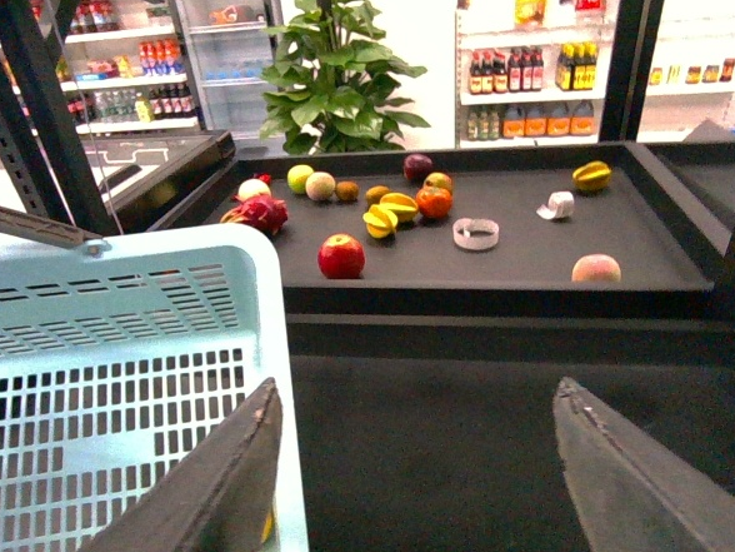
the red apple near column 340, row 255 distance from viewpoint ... 98 centimetres
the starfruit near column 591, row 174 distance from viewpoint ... 124 centimetres
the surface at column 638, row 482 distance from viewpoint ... 7 centimetres
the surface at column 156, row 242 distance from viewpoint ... 36 centimetres
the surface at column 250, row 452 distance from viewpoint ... 8 centimetres
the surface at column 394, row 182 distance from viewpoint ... 145 centimetres
